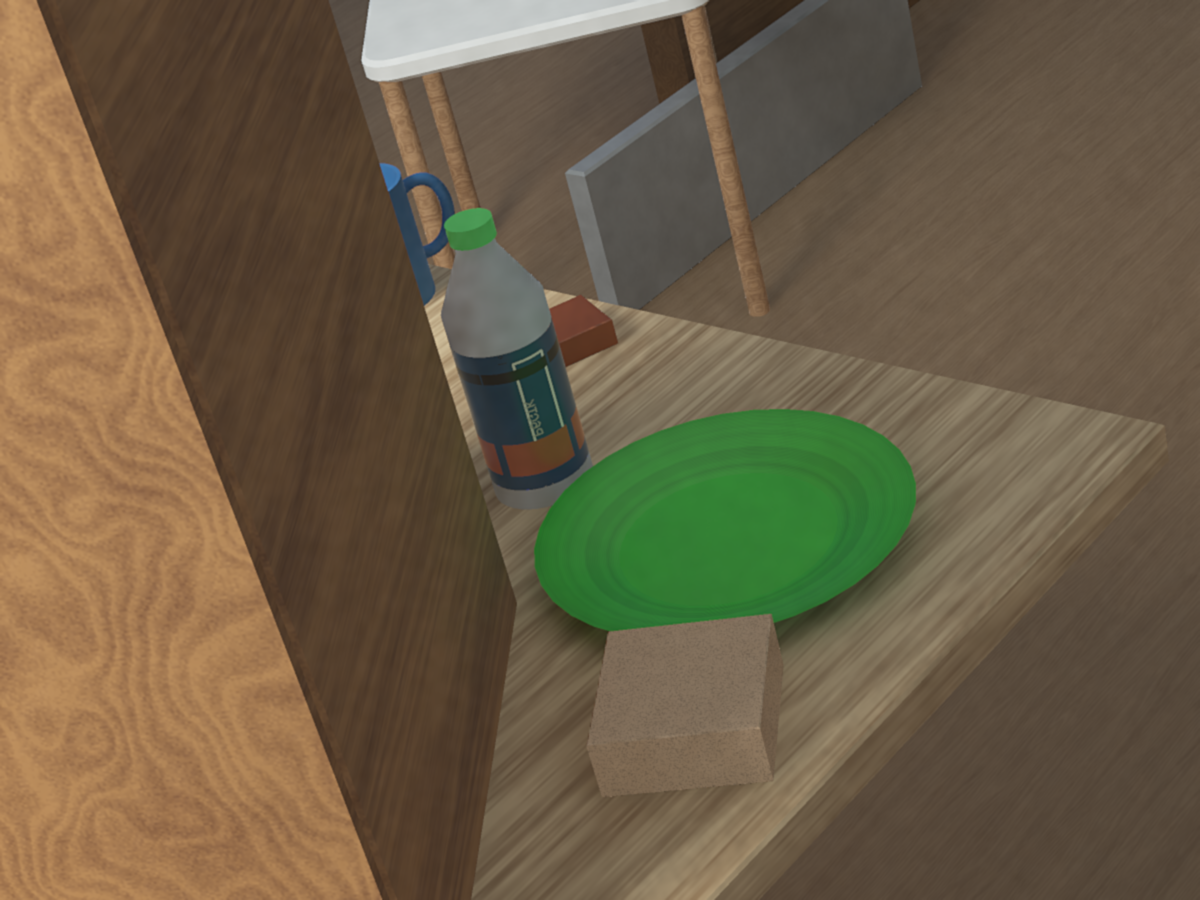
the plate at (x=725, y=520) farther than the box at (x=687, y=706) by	0.20 meters
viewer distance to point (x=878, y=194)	3.20 meters
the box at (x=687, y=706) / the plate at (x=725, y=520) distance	0.22 meters
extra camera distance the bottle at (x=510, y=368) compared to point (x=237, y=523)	0.49 meters
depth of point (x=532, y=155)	3.58 meters
